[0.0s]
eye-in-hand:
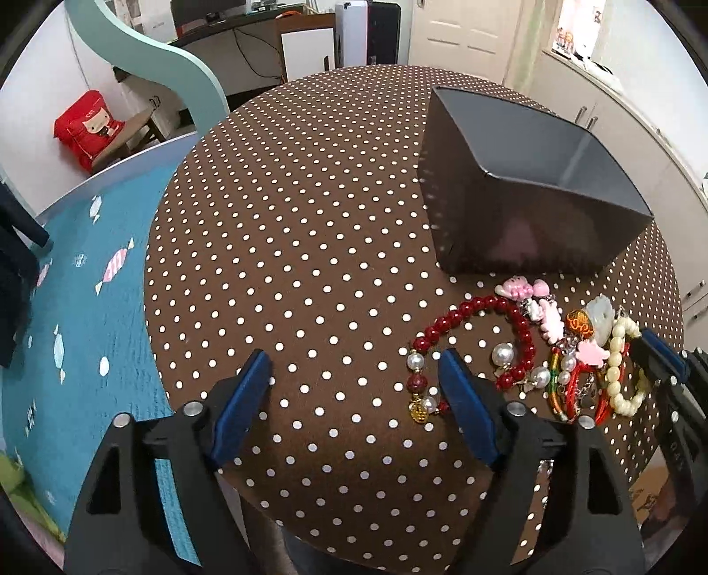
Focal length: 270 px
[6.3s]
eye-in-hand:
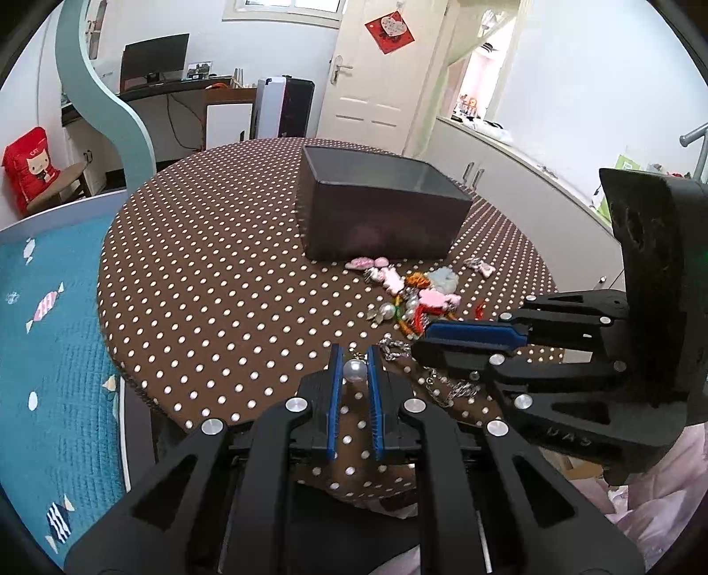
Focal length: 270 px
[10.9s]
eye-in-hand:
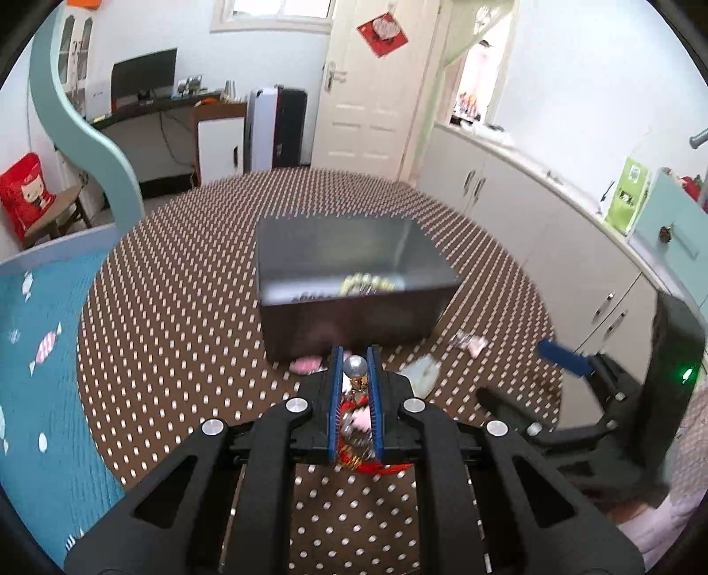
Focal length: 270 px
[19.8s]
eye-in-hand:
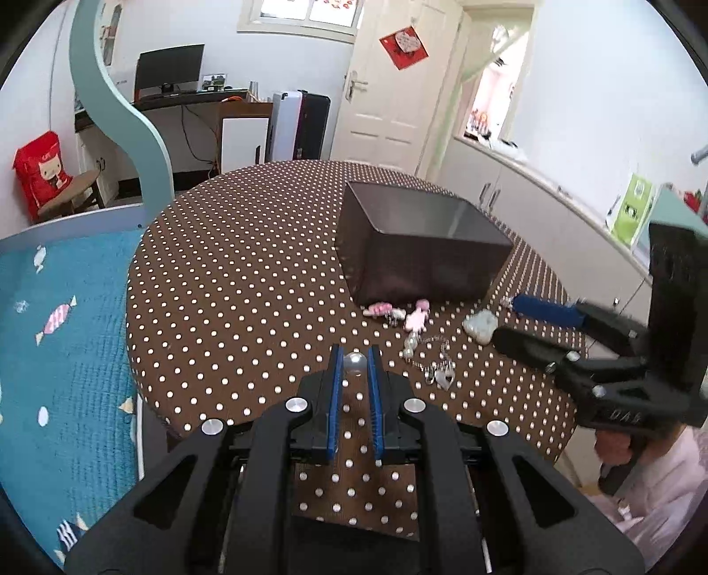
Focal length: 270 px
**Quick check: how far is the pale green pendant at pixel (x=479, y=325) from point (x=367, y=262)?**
I'd say 4.4 inches.

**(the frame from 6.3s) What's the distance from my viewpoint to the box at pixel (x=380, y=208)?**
That's 7.8 inches.

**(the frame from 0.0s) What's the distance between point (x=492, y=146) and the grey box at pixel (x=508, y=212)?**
I'd say 4.0 inches.

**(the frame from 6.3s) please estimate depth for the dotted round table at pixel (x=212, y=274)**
I'd estimate 7.1 inches.

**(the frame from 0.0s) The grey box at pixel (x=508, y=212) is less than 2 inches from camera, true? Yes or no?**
no

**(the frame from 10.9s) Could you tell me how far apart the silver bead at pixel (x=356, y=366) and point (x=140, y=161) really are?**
My estimate is 93.3 inches.

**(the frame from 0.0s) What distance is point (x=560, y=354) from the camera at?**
That's 4.4 inches.

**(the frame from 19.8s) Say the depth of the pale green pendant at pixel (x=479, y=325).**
8.4 inches or so.

